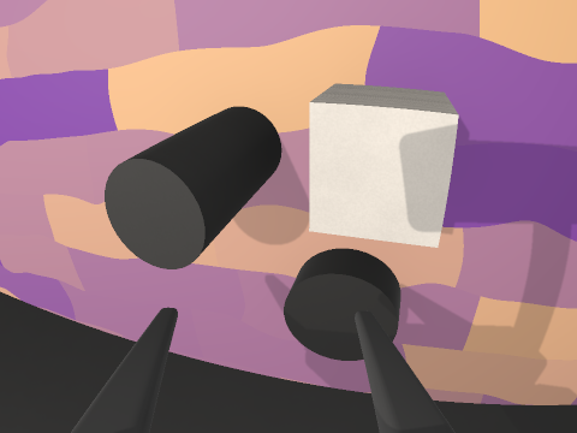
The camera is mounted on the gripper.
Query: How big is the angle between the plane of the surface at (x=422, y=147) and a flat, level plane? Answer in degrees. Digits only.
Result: 0
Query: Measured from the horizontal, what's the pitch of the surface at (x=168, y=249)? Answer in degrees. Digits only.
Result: 0
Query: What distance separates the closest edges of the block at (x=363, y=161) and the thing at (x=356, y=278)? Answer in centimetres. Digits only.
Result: 3.1
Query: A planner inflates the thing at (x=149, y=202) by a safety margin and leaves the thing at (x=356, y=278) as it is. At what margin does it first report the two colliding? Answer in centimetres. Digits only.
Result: 4.2
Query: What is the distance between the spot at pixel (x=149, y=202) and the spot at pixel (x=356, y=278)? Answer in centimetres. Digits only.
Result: 8.9
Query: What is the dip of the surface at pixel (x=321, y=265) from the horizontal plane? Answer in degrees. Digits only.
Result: 90
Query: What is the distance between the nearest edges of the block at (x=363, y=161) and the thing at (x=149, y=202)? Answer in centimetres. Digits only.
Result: 2.2
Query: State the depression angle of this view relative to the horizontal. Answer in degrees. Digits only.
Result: 58
